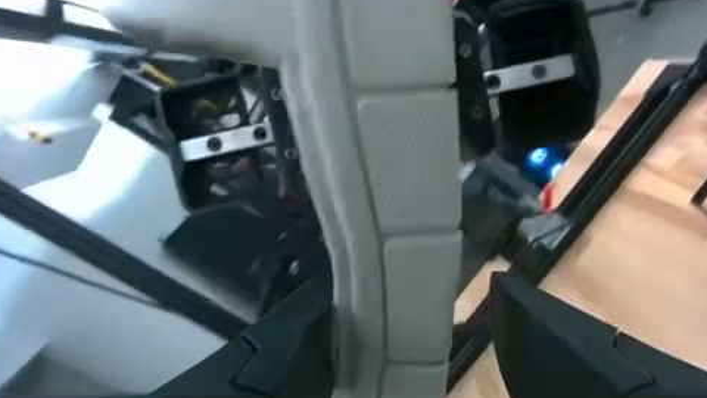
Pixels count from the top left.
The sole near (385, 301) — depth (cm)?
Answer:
Around 9.3 cm
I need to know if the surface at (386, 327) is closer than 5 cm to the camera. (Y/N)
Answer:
N
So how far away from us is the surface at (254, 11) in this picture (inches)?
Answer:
Around 3.4 in
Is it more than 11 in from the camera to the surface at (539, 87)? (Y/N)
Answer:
N
